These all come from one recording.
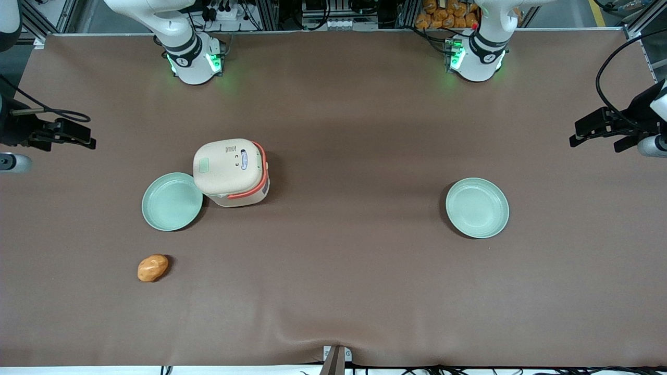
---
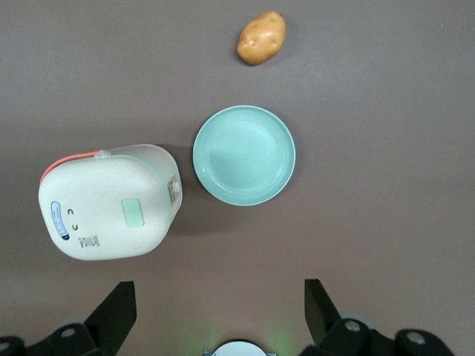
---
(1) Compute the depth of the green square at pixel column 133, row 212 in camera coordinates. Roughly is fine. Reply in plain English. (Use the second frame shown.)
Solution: Around 42 cm.
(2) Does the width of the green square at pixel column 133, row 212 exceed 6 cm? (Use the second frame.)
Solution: no
